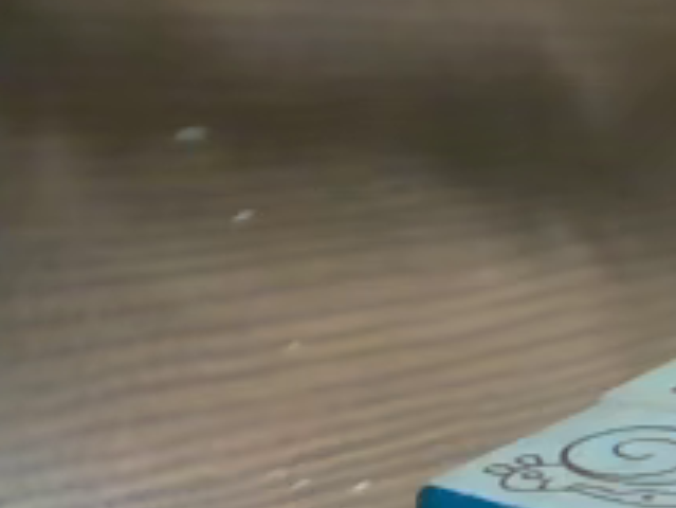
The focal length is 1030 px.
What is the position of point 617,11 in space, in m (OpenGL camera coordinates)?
(0.069, 0.060, -0.250)

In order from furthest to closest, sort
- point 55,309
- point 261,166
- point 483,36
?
point 483,36
point 261,166
point 55,309

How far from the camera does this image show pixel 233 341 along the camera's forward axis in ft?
0.63

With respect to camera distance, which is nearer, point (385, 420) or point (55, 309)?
point (55, 309)

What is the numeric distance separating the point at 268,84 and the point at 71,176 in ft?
0.14

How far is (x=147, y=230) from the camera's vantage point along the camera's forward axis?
0.18 metres

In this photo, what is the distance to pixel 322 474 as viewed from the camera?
0.20 meters

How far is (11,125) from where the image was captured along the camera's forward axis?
172mm

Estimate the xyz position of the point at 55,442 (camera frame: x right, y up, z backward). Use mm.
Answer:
(-46, -31, -174)

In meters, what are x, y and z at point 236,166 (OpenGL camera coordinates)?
(-0.018, 0.016, -0.194)

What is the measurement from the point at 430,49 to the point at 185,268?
0.239ft

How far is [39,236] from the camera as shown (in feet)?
0.57

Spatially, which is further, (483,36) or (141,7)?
(483,36)

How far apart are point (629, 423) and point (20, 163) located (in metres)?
0.11

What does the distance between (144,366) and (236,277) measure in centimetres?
2.4

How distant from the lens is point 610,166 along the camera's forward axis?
0.25 meters

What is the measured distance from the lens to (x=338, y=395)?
0.20m

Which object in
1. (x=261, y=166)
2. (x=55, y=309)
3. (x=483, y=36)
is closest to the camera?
(x=55, y=309)

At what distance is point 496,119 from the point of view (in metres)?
0.23

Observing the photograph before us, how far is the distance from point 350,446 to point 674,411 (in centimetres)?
10.0

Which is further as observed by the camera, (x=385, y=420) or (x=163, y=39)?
(x=385, y=420)

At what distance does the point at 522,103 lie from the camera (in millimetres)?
232
